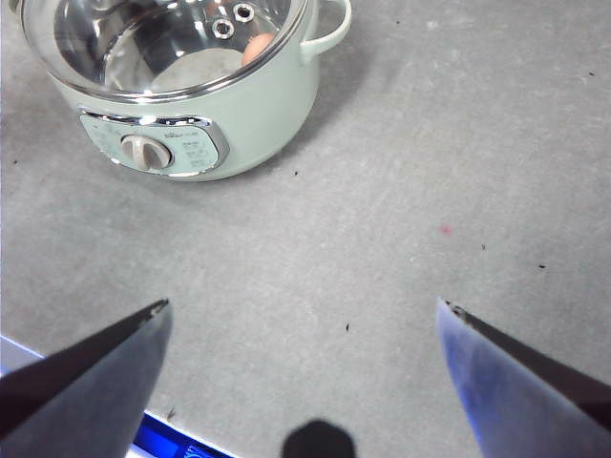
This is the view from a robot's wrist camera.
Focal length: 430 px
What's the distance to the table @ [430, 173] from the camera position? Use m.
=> Approximately 0.437m.
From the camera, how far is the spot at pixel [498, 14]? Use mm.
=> Estimated at 518mm.
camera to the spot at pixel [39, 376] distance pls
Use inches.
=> 3.2in.
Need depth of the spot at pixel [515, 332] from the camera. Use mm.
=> About 372mm.
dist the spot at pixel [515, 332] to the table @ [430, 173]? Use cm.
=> 16.9cm
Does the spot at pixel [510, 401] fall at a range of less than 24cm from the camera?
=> yes
